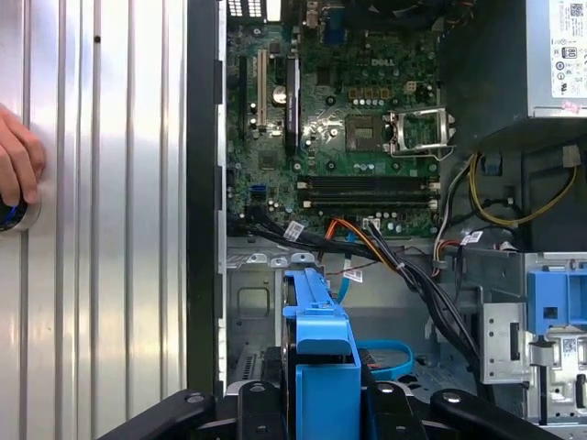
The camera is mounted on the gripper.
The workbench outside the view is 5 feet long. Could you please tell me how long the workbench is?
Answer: It is 5 feet long.
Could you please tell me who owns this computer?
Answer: Sorry, the photo can't tell me.
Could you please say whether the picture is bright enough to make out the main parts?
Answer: Yes, it is bright enough to make out the main parts clearly.
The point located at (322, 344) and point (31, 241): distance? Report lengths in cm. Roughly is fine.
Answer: 43
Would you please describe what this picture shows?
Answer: It shows a view down into an open desktop computer case with a green circuit board, bundled cables and blue plastic parts, next to a ridged metal surface where part of a hand is visible, with black gripper parts at the bottom edge.
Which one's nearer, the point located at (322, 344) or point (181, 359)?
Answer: point located at (322, 344)
